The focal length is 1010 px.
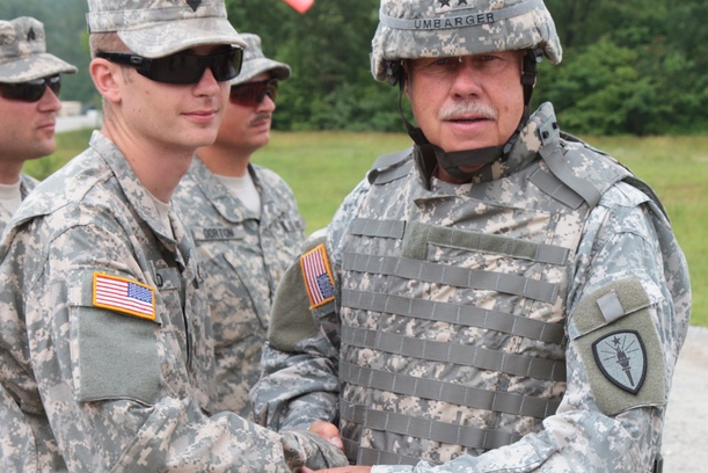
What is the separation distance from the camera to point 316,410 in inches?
104

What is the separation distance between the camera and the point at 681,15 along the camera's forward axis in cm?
4711

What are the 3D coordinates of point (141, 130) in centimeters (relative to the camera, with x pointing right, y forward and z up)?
(-51, 244, 25)

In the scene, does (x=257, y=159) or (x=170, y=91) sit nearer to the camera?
(x=170, y=91)

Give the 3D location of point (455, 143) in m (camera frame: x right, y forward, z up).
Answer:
(0.25, 2.43, 0.23)

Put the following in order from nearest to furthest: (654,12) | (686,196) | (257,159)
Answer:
(686,196) → (257,159) → (654,12)

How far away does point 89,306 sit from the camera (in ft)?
6.85

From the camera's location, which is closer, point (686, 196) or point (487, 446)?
point (487, 446)

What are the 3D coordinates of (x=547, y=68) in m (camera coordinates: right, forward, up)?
(9.37, 48.49, 8.11)

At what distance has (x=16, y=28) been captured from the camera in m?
3.66

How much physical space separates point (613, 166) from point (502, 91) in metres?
0.32

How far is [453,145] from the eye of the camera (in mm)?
2436

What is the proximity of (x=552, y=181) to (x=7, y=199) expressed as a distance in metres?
1.92

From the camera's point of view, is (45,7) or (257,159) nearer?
(257,159)

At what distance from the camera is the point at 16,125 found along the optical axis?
3.51 meters

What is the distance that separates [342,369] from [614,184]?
0.85 m

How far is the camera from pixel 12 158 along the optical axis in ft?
11.4

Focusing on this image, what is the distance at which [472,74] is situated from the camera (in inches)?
95.3

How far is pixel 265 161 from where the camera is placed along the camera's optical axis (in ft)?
102

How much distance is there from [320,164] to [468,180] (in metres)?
26.5

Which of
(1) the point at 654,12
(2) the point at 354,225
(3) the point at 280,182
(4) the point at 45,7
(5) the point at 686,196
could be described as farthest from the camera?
(4) the point at 45,7

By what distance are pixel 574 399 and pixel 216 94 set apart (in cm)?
113

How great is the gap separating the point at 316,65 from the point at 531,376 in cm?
5230
